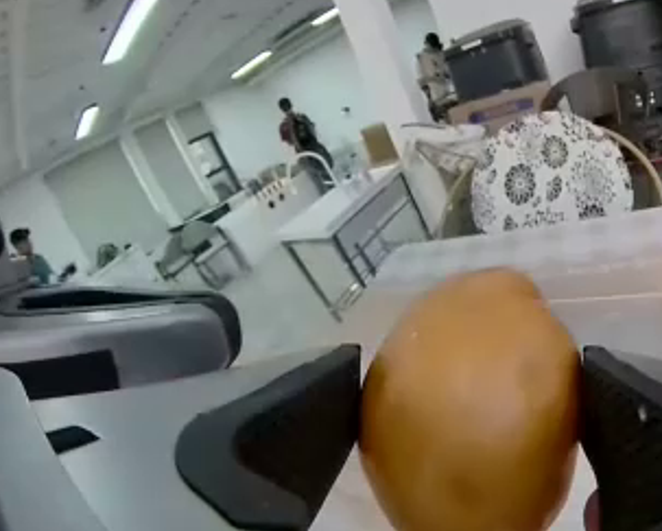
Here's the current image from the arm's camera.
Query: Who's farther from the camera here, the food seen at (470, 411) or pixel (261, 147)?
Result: pixel (261, 147)
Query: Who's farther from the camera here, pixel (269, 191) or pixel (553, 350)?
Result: pixel (269, 191)
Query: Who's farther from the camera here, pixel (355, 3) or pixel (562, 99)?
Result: pixel (355, 3)
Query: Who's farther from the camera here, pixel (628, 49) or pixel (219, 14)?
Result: pixel (219, 14)
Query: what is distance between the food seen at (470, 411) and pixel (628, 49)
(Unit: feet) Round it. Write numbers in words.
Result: six feet
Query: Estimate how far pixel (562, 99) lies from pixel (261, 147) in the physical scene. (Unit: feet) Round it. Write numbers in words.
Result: nineteen feet
